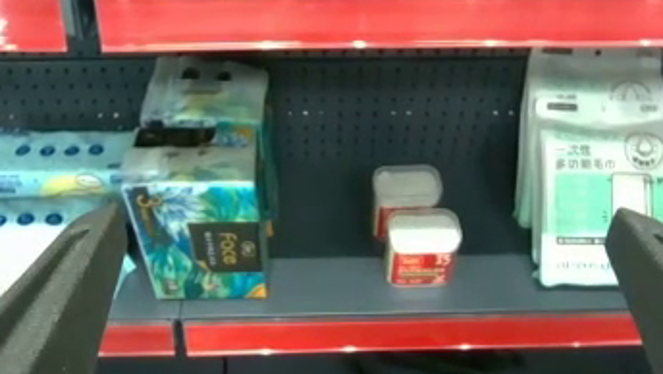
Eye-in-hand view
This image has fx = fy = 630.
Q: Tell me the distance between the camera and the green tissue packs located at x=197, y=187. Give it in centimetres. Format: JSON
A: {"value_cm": 62.7}
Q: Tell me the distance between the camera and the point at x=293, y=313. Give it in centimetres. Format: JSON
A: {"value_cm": 73.5}
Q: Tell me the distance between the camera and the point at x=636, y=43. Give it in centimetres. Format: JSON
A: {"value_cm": 48.8}
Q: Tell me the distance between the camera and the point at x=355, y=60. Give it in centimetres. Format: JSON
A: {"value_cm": 85.8}
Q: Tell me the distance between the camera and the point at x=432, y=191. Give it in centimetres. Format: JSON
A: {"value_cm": 79.5}
